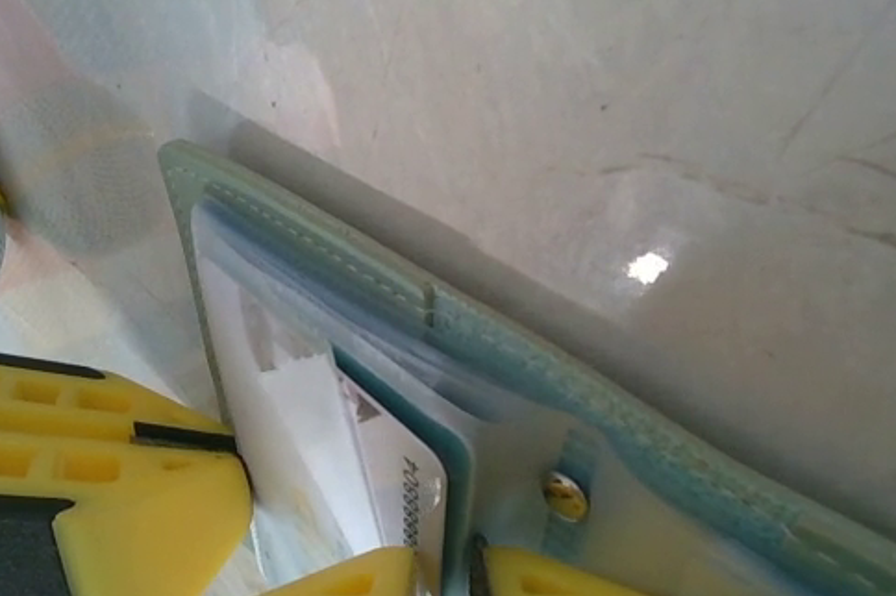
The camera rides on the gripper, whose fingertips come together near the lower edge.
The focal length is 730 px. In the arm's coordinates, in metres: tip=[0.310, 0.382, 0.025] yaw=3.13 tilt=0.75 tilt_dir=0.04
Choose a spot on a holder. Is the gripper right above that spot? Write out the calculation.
Holder: at (650, 441)
Where the gripper would land: (466, 565)
Error right in the picture: about 0.021 m
Error up in the picture: about 0.028 m
Picture right, in the arm's axes = (cos(yaw), sin(yaw)) = (cos(3.13), sin(3.13)) = (-1.000, 0.012)
Picture up, in the arm's axes = (-sin(yaw), cos(yaw)) = (-0.012, -1.000)
Move = error right * picture right + error up * picture up = 0.021 * (-1.000, 0.012) + 0.028 * (-0.012, -1.000) = (-0.021, -0.028) m
Target = tip + move = (0.310, 0.382) + (-0.021, -0.028) = (0.289, 0.354) m
Length of the move = sqrt((-0.021)^2 + (-0.028)^2) = 0.035 m
Lined up (within 0.02 m)? 0.035 >= 0.02, so no
